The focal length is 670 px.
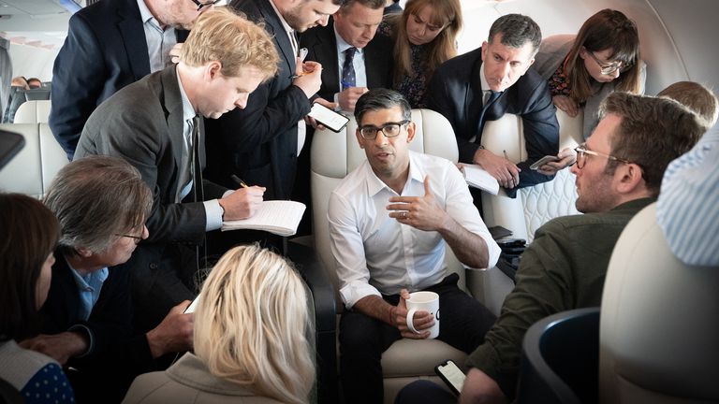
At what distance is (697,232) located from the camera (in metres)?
0.93

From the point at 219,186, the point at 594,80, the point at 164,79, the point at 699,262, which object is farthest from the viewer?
the point at 594,80

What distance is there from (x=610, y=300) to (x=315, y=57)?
235cm

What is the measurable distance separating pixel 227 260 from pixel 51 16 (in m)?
3.42

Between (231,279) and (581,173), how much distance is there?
0.99 m

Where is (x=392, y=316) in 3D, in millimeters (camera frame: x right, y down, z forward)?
(114, 393, 2285)

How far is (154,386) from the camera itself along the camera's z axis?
136 centimetres

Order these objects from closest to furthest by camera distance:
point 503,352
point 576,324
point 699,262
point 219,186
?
point 699,262 < point 576,324 < point 503,352 < point 219,186

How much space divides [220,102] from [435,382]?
47.1 inches

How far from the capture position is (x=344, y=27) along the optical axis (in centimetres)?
309

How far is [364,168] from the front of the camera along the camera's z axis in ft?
8.83

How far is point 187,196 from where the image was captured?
2619mm

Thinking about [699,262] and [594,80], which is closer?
[699,262]

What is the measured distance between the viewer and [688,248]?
952 mm

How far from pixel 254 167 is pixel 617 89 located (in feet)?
5.86

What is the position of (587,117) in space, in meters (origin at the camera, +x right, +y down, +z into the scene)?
(1.12, -0.42, 3.28)

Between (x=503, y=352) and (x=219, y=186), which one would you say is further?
(x=219, y=186)

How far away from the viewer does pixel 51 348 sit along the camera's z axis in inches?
65.9

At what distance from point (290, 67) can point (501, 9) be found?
329 cm

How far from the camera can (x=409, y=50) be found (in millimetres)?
3311

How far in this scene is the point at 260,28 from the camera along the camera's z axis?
94.0 inches

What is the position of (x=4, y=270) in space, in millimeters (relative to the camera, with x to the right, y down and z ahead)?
(-656, 127, 1231)

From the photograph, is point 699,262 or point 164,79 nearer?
point 699,262
